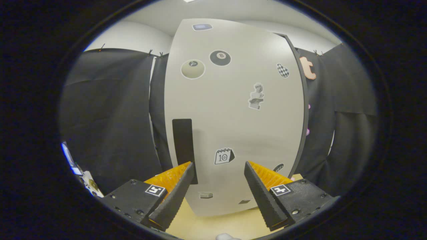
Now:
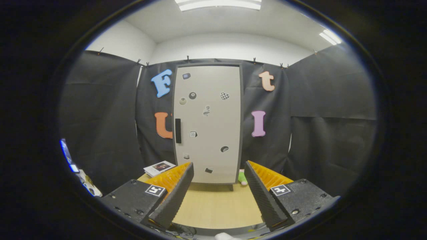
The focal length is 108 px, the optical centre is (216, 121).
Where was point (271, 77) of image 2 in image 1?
[310, 64]
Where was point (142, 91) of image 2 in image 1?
[157, 84]
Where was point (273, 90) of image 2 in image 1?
[315, 78]
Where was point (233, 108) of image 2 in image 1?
[297, 95]
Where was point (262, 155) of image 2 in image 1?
[303, 159]
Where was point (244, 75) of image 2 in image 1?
hidden
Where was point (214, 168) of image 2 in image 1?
hidden
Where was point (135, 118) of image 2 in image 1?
[150, 114]
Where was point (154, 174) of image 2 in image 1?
hidden
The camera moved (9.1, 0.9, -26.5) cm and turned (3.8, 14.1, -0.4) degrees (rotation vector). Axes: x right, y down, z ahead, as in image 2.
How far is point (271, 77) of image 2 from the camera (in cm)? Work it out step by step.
Same point in image 1: (310, 64)
Lens distortion: too large to triangulate
Depth: about 106.5 cm
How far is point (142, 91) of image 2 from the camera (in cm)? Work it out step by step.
Same point in image 1: (157, 84)
Lens distortion: too large to triangulate
Depth: about 105.0 cm
